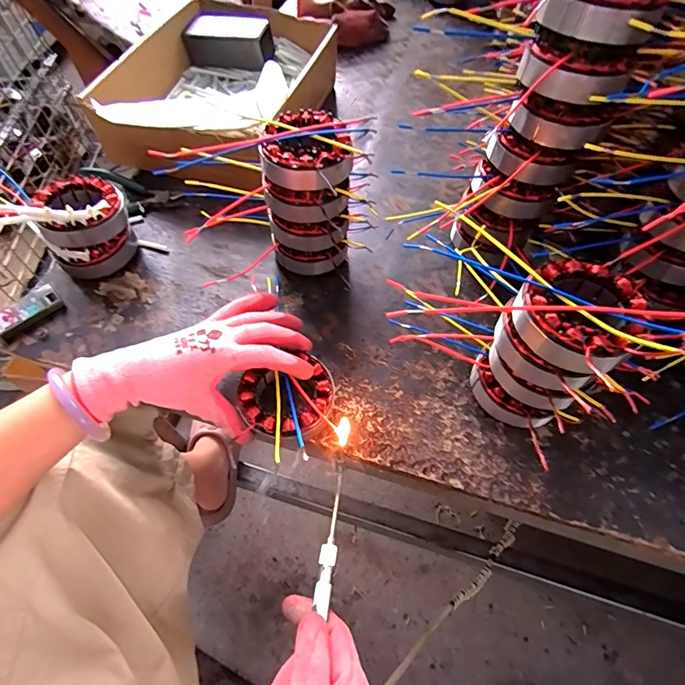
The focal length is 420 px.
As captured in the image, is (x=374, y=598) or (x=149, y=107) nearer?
(x=149, y=107)

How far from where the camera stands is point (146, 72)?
0.617 m

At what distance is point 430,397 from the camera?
1.384 ft

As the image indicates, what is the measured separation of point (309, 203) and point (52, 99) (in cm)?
118.5

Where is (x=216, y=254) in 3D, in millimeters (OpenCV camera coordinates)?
(-154, -107, 514)

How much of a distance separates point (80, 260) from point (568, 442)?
0.534 meters

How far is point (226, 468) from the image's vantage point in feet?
2.368

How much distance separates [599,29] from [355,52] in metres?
0.556

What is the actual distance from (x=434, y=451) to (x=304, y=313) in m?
0.201

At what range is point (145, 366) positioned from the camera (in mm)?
334

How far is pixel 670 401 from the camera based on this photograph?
41.8cm

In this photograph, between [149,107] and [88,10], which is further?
[88,10]

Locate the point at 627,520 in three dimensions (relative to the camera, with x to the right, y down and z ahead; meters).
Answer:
(0.244, 0.153, 0.363)

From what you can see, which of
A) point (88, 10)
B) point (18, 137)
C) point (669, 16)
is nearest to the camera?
point (669, 16)

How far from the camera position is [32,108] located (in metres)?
1.034

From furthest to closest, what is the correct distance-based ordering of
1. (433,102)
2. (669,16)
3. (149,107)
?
(433,102) → (149,107) → (669,16)

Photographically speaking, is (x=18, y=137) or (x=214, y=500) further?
(x=18, y=137)

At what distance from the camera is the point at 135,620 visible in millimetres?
386

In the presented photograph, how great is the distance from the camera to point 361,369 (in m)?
0.438

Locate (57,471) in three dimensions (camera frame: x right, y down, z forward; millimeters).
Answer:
(-238, 108, 354)

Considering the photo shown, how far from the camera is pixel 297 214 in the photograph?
0.419 metres

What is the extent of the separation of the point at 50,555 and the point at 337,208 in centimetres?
39.1

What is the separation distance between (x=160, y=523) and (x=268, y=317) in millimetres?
259
